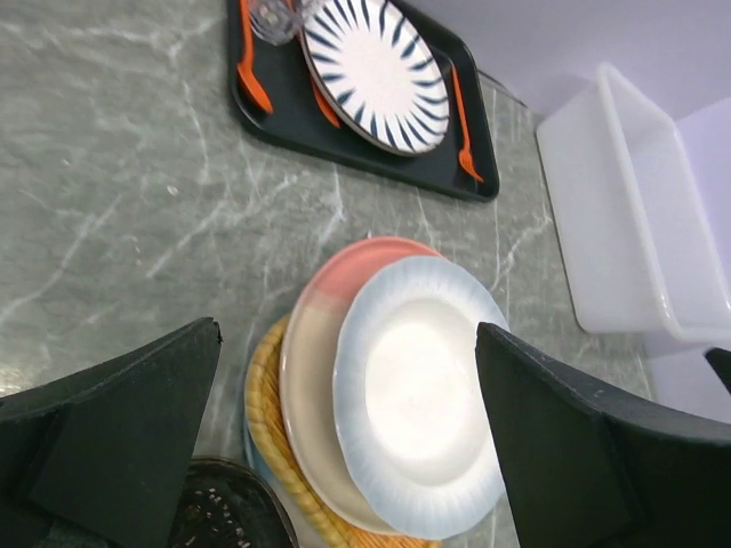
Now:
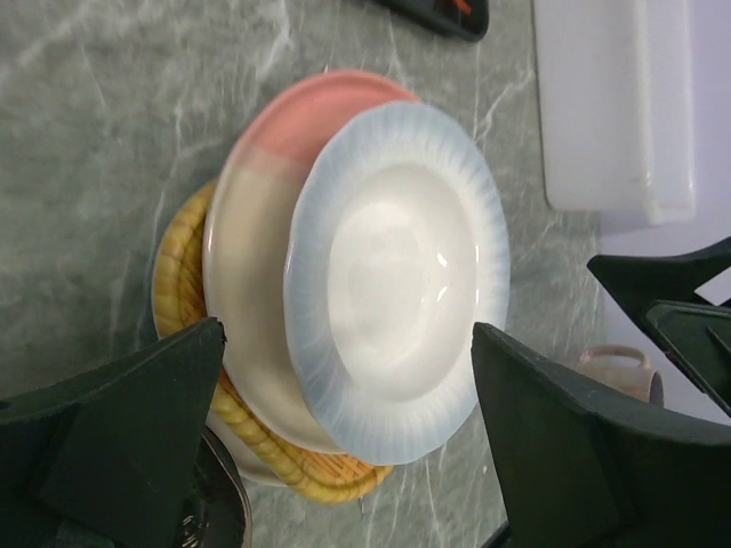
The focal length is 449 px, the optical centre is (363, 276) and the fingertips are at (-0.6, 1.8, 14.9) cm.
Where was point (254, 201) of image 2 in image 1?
[314, 327]
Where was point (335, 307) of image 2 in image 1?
[372, 403]
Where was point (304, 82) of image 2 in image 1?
[352, 245]
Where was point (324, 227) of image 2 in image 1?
[362, 343]
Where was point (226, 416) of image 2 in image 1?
[289, 486]
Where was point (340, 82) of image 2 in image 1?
[377, 244]
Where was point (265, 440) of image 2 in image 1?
[319, 511]
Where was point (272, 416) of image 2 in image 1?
[328, 494]
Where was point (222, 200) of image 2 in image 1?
[293, 326]
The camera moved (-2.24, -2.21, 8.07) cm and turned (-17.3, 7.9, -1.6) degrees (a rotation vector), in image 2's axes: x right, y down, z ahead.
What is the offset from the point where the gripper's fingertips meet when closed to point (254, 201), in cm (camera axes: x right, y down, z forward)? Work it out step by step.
Match in image 1: (314, 327)
Lens distortion: small
Without the rotation = (314, 327) rotated by (17.3, -7.9, 1.6) degrees = (249, 187)
Disparity in y = 187 - 201 = -14 px
Pixels from centre = 187 - 276 = -89 px
Depth = (focal length · move down - pixels from centre · move ahead) / disparity = (449 · (-2.21) - (-89) · 8.07) / (-14) = (-992.29 - (-718.23)) / (-14) = -274.06 / (-14) = 19.6 cm
Right of the camera = (x - centre x) · depth / focal length = (254 - 363) · 19.6 / 449 = -4.8 cm
Down from the camera = (y - centre y) · depth / focal length = (201 - 276) · 19.6 / 449 = -3.3 cm
Offset = (right, down, depth) - fingertips = (-4.8, -3.3, 19.6) - (-0.6, 1.8, 14.9) = (-4.2, -5.1, 4.7) cm
Would closing now pinch that exact spot? no
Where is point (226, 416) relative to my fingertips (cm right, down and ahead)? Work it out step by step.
Match in image 1: (289, 486)
Lens distortion: small
Without the rotation = (289, 486) rotated by (17.3, -7.9, 1.6) degrees = (229, 338)
Disparity in y = 338 - 416 = -78 px
Pixels from centre = 338 - 276 = 62 px
Depth = (focal length · move down - pixels from centre · move ahead) / disparity = (449 · (-2.21) - 62 · 8.07) / (-78) = (-992.29 - 500.34) / (-78) = -1492.63 / (-78) = 19.1 cm
Right of the camera = (x - centre x) · depth / focal length = (226 - 363) · 19.1 / 449 = -5.8 cm
Down from the camera = (y - centre y) · depth / focal length = (416 - 276) · 19.1 / 449 = 6.0 cm
Offset = (right, down, depth) - fingertips = (-5.8, 6.0, 19.1) - (-0.6, 1.8, 14.9) = (-5.2, 4.2, 4.2) cm
Would closing now pinch that exact spot? no
